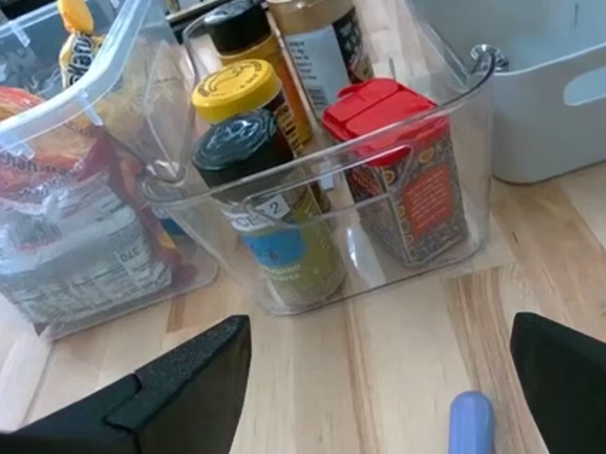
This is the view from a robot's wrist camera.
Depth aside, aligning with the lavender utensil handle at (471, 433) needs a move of 4.4 centimetres right and 7.9 centimetres down.
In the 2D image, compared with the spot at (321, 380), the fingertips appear higher.
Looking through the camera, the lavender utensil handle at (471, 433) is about 18.9 centimetres away.
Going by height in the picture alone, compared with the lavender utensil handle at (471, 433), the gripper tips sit higher.
